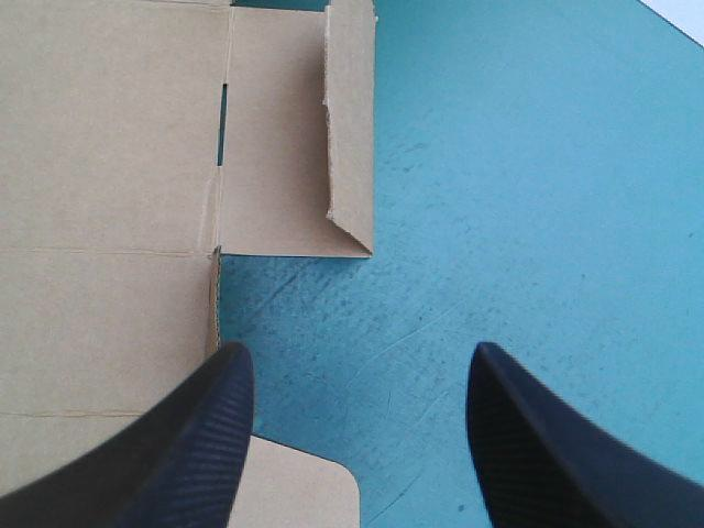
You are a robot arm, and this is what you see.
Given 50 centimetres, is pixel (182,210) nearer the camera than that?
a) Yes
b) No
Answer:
a)
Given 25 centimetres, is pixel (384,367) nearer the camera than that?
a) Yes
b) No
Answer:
b)
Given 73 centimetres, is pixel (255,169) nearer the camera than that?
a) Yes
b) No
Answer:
a)
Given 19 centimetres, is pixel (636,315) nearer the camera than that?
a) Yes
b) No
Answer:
b)
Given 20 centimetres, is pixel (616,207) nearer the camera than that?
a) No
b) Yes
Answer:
a)
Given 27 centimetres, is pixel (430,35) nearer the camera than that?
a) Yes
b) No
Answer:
b)
